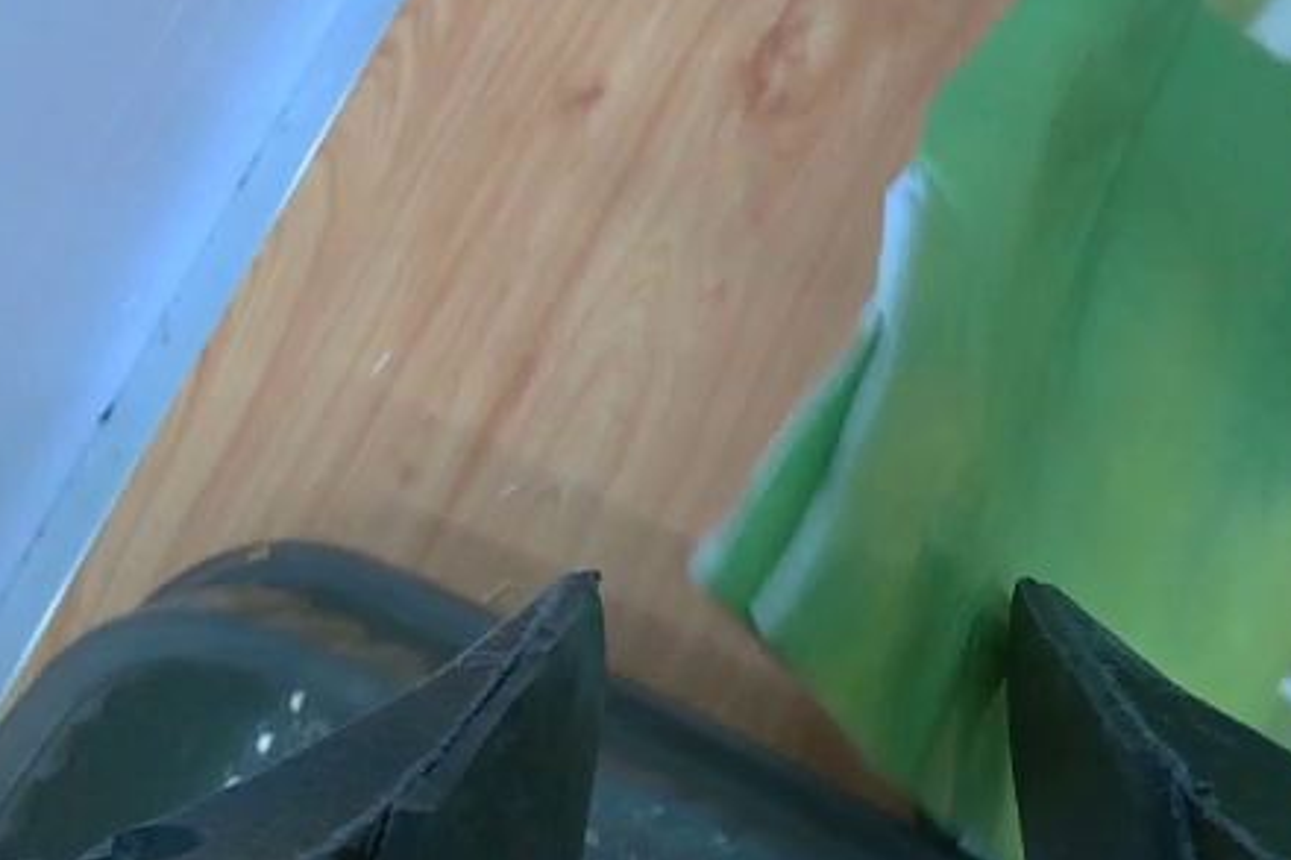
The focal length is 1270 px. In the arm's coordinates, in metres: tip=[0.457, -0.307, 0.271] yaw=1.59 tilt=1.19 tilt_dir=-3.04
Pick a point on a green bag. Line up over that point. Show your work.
Green bag: pixel (1160, 406)
Spot straight below the gripper: (802, 603)
Error right in the picture ≈ 0.044 m
Error up in the picture ≈ 0.029 m
Picture right, in the arm's axes = (cos(yaw), sin(yaw)) = (cos(1.59), sin(1.59)) = (-0.019, 1.000)
Picture up, in the arm's axes = (-sin(yaw), cos(yaw)) = (-1.000, -0.019)
Move = error right × picture right + error up × picture up = 0.044 × (-0.019, 1.000) + 0.029 × (-1.000, -0.019) = (-0.030, 0.043) m
Goal = tip + move = (0.457, -0.307) + (-0.030, 0.043) = (0.427, -0.264) m
Distance to move = √((-0.030)² + 0.043²) = 0.052 m
Lined up already (within 0.02 m)? 0.052 ≥ 0.02, so no
